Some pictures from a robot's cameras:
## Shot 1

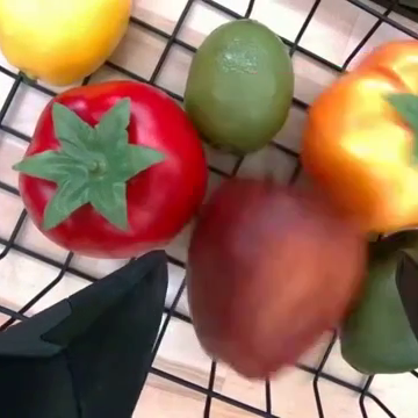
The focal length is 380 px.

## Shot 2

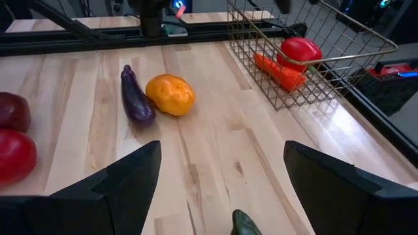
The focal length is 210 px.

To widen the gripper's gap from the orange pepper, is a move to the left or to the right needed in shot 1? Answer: left
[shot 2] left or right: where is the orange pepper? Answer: right
